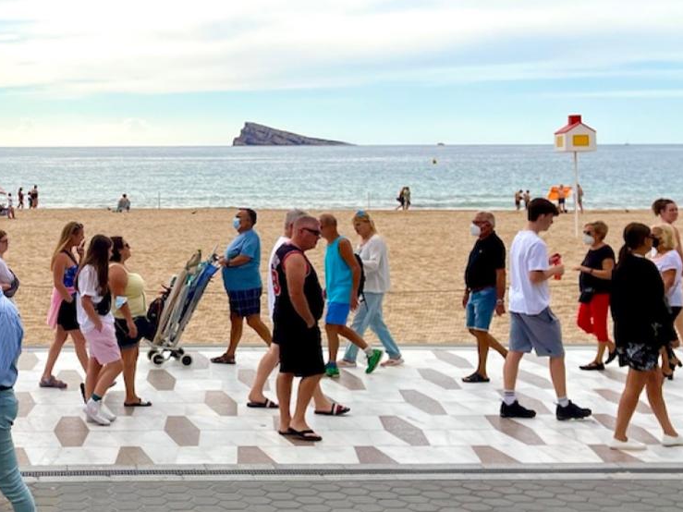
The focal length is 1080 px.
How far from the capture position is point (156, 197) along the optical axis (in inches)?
2995

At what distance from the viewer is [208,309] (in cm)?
1531

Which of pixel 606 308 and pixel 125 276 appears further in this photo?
pixel 606 308

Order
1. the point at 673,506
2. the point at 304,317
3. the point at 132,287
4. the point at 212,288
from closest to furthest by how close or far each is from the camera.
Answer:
the point at 673,506 < the point at 304,317 < the point at 132,287 < the point at 212,288

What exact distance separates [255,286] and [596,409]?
3487 mm

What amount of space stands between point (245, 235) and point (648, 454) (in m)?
4.56

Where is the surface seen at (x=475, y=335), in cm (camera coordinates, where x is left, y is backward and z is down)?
(-125, -1017, 75)

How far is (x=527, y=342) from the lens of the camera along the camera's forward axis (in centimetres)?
897

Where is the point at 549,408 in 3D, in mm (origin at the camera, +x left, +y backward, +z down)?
(-1781, -9322, 1311)

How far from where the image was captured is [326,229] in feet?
32.8

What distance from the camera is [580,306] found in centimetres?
1117

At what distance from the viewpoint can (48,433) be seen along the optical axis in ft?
27.3

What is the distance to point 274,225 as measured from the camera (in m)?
35.3

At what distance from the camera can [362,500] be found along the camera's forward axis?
6.92 m

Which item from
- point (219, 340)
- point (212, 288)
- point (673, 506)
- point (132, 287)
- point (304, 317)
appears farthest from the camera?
point (212, 288)

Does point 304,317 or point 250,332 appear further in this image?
point 250,332

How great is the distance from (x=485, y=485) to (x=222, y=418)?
2532 mm

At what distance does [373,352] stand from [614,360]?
8.89 feet

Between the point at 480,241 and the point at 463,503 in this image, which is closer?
the point at 463,503

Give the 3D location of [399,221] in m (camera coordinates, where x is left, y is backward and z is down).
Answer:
(-2.05, -38.38, -1.22)

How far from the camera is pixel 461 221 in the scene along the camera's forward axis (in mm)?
37276

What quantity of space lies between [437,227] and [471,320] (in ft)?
78.9

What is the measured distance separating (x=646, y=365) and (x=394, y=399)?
253 cm
